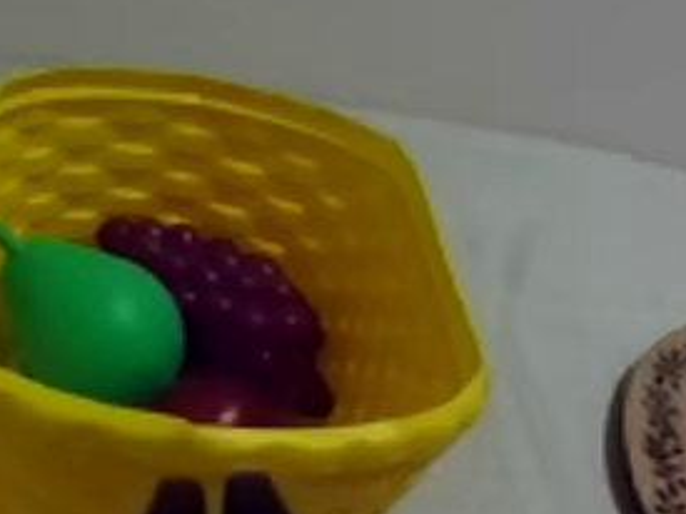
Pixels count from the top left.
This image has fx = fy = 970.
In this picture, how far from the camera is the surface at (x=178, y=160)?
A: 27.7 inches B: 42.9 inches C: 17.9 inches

C

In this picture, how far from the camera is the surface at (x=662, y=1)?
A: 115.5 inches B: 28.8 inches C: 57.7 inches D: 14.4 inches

B

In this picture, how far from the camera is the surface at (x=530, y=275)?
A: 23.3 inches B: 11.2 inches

A

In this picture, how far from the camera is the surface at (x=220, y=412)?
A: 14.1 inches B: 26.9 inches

A

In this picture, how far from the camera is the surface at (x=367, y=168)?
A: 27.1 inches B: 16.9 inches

B

